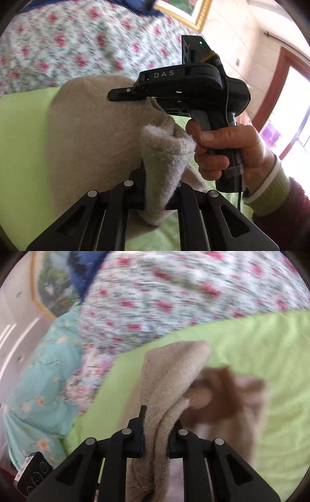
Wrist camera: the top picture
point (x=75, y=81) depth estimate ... 0.147 meters
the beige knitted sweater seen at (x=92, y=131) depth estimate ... 0.125 meters
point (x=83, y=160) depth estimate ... 0.107 meters
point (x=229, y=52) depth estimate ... 0.905 meters
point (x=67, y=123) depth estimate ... 0.119 meters
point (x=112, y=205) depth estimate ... 0.055 meters
